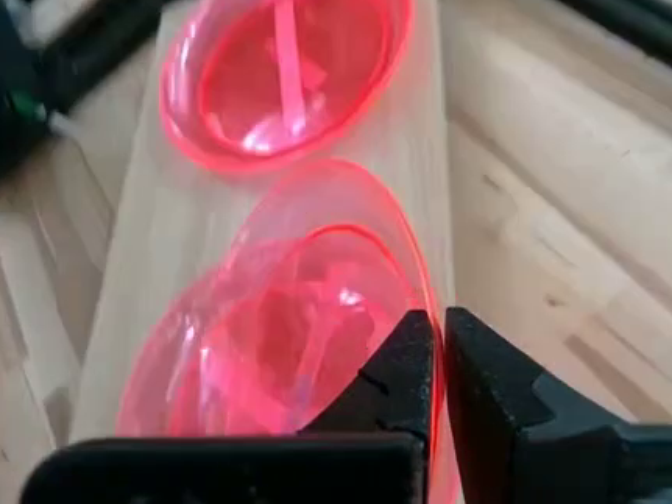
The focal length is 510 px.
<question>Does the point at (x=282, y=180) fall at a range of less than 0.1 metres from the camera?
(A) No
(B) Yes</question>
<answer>A</answer>
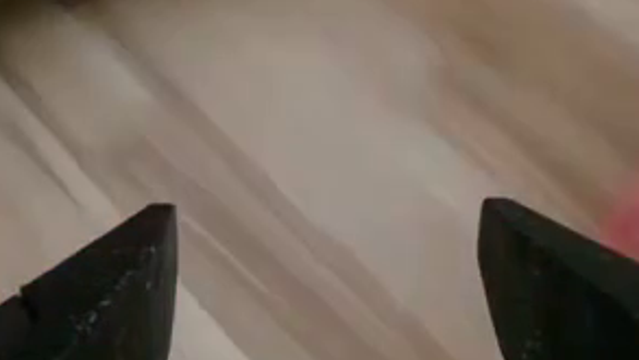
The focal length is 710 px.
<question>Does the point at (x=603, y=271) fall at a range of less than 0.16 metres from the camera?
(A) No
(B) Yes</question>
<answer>B</answer>
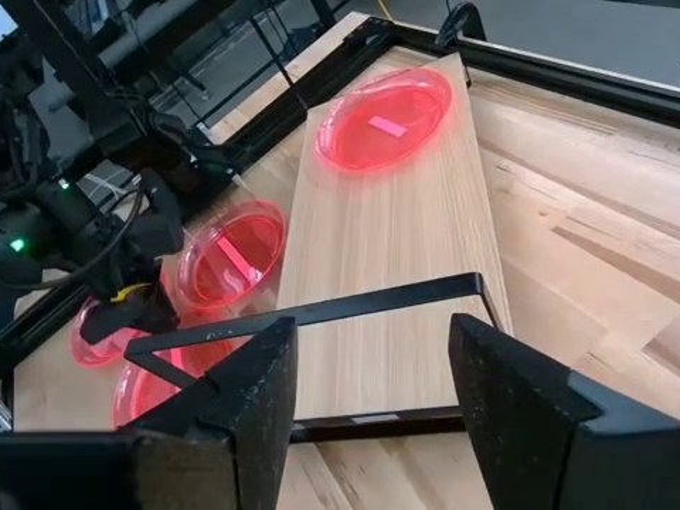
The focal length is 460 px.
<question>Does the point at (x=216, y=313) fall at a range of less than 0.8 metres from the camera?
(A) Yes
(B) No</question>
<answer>A</answer>
